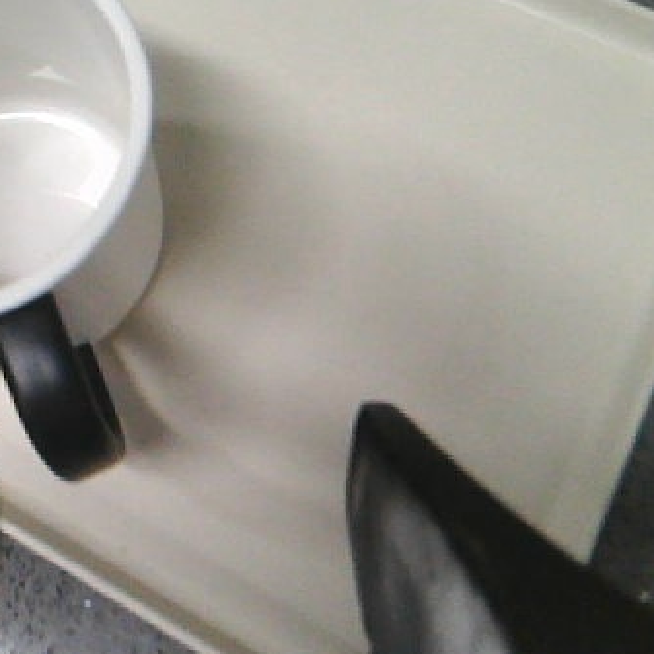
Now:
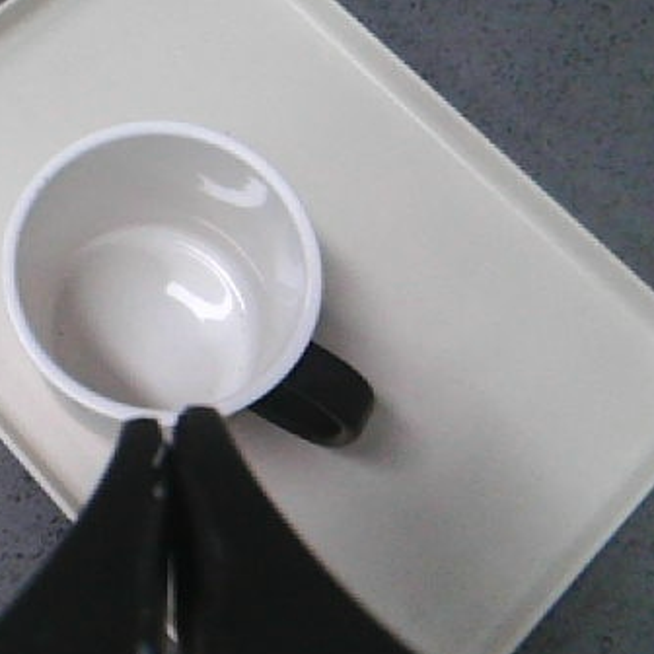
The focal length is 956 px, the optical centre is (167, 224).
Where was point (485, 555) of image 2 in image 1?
[533, 389]
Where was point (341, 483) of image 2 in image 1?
[330, 365]
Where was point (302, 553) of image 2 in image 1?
on the gripper
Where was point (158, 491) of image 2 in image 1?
on the gripper
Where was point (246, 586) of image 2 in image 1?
on the gripper
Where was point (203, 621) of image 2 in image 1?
on the gripper
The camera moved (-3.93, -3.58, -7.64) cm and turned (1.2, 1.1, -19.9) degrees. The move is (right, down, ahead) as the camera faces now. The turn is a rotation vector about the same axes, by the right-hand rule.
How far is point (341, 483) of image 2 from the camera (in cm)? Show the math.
In image 1: (330, 365)
Lens distortion: small
Corrected for the turn = (330, 365) rotated by (-1.2, -1.1, 19.9) degrees = (251, 429)
Shift in x = 251 - 341 = -90 px
Pixels from centre = 251 - 167 = 84 px
Depth = (focal length * move right - pixels from centre * move ahead) / shift = (956 * (-3.93) - 84 * (-7.64)) / (-90) = (-3757.08 - (-641.76)) / (-90) = -3115.32 / (-90) = 34.6 cm
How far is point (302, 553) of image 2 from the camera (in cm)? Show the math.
In image 1: it moves with the camera, so can't triangulate
Depth by eye ~ 8.2 cm
